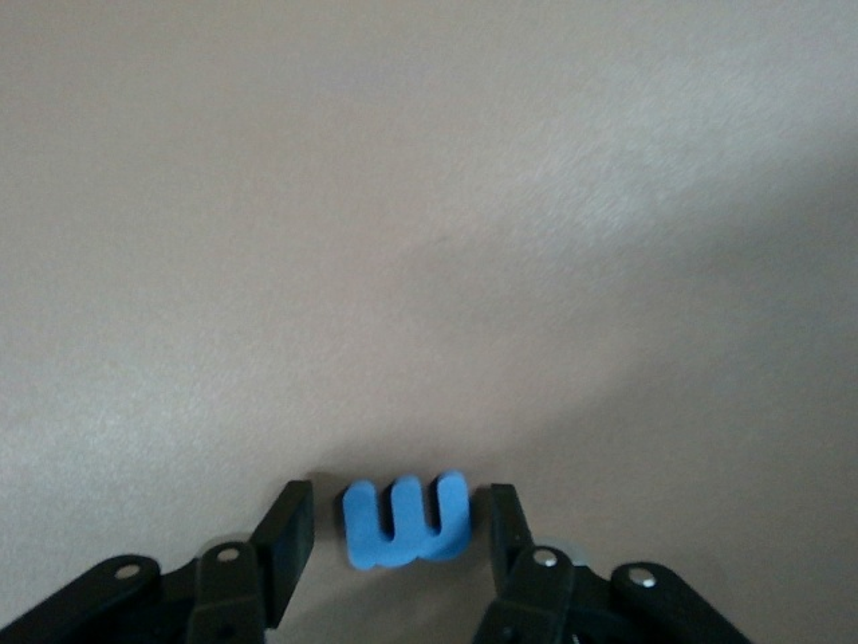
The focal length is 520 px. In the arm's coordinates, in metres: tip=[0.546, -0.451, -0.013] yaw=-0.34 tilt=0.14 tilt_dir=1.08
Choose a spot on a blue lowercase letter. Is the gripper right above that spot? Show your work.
Blue lowercase letter: at (404, 522)
Spot straight below the gripper: (400, 524)
Error right in the picture ≈ 0.001 m
Error up in the picture ≈ 0.005 m
Picture right, in the arm's axes = (cos(yaw), sin(yaw)) = (cos(-0.34), sin(-0.34)) = (0.943, -0.333)
Picture up, in the arm's axes = (-sin(yaw), cos(yaw)) = (0.333, 0.943)
Move = error right × picture right + error up × picture up = 0.001 × (0.943, -0.333) + 0.005 × (0.333, 0.943) = (0.003, 0.004) m
Target = tip + move = (0.546, -0.451) + (0.003, 0.004) = (0.549, -0.447) m
Distance to move = √(0.003² + 0.004²) = 0.005 m
Lined up (within 0.02 m)? 0.005 < 0.02, so yes
